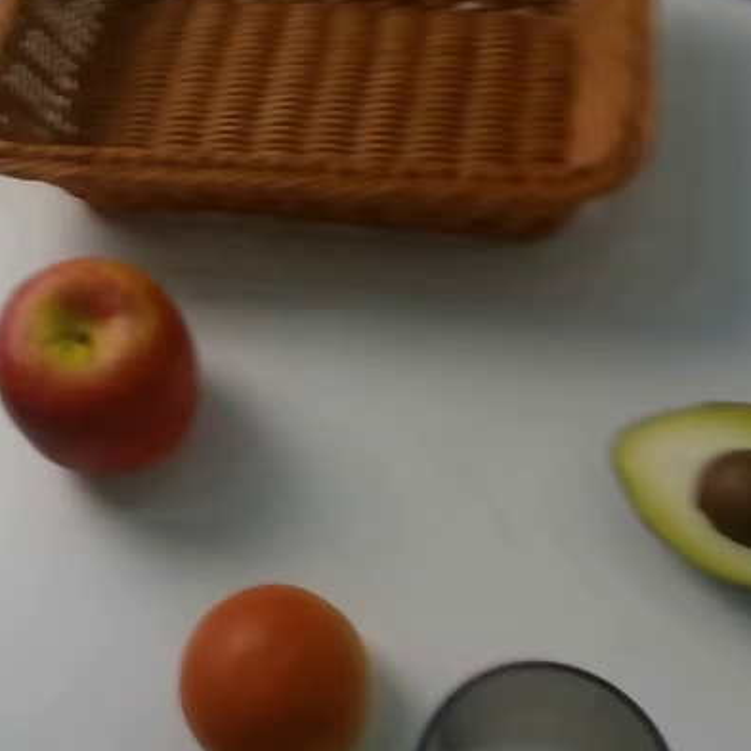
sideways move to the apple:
left: 2.7 inches
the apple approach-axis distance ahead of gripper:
11.1 inches
